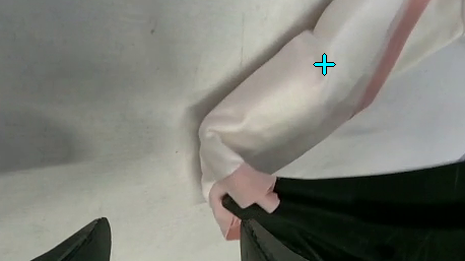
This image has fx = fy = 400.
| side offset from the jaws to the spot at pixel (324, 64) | Right by 6.5 centimeters. |
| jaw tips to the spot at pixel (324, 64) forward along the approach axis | 7.5 centimeters. |
